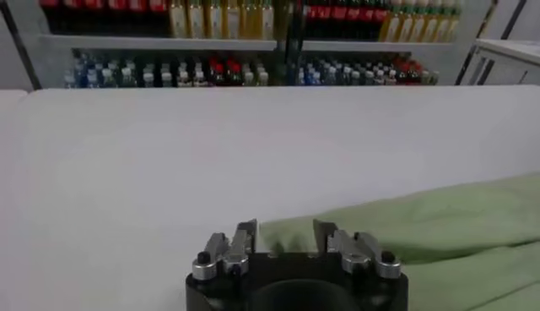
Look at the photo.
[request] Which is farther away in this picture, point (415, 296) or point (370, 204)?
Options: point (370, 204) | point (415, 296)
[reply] point (370, 204)
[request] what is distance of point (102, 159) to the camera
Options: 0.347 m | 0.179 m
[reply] 0.347 m
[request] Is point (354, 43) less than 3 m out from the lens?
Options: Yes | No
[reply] Yes
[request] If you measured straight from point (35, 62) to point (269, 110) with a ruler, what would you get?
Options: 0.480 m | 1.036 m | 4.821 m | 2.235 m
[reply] 1.036 m
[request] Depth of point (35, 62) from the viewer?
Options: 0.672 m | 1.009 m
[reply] 1.009 m
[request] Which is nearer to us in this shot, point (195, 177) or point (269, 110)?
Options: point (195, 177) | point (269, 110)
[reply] point (195, 177)
